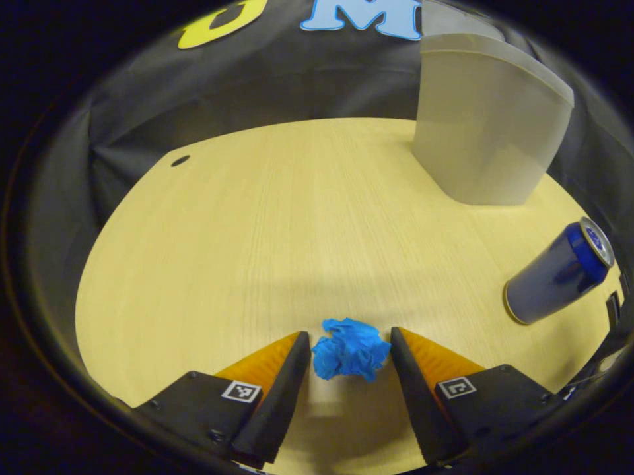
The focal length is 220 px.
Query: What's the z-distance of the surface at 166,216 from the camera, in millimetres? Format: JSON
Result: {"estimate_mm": 265}
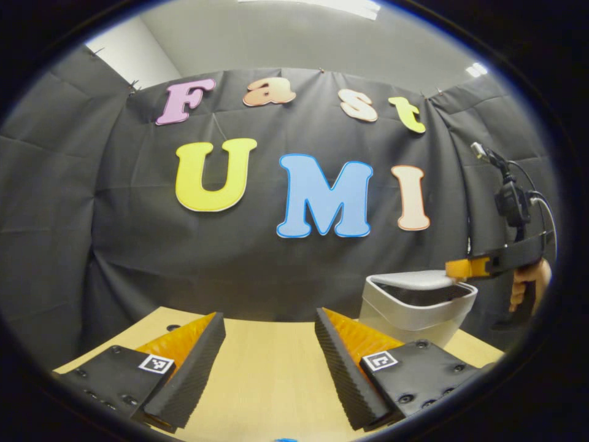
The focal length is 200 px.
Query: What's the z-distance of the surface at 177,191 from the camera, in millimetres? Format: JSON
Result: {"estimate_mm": 612}
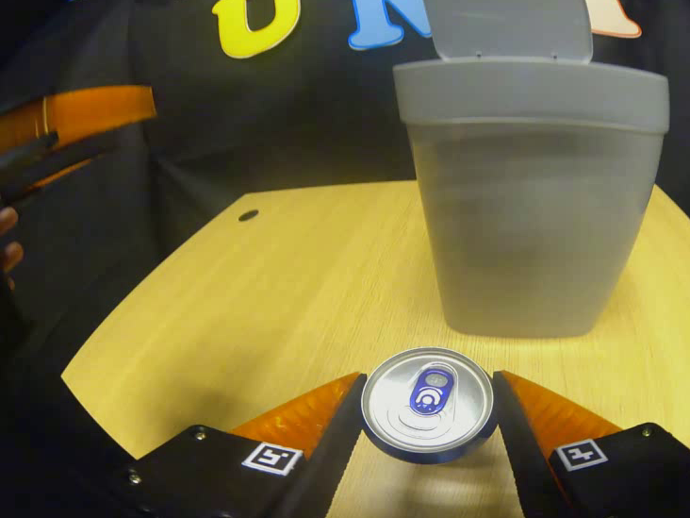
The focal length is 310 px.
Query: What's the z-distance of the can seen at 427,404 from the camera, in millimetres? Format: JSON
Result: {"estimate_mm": 122}
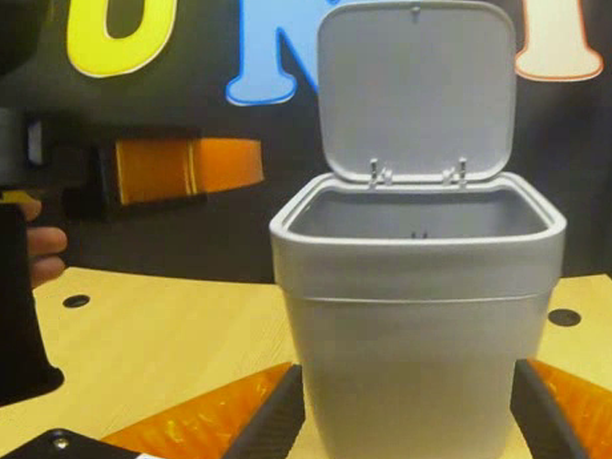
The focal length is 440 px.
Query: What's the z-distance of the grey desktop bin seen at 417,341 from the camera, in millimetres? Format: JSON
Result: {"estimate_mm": 260}
